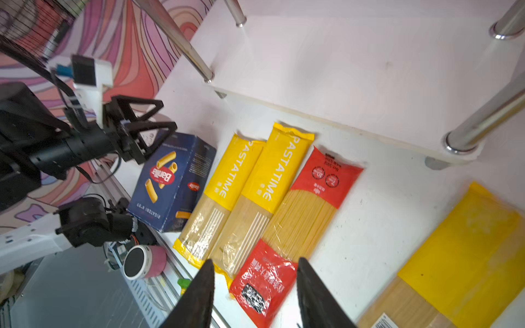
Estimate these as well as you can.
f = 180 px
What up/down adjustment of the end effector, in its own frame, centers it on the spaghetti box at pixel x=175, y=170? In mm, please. 103 down
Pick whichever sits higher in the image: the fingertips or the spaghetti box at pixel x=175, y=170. the spaghetti box at pixel x=175, y=170
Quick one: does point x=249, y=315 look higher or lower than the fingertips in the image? lower
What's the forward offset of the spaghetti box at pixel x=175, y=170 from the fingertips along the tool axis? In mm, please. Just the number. 288
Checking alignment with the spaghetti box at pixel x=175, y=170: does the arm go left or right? left
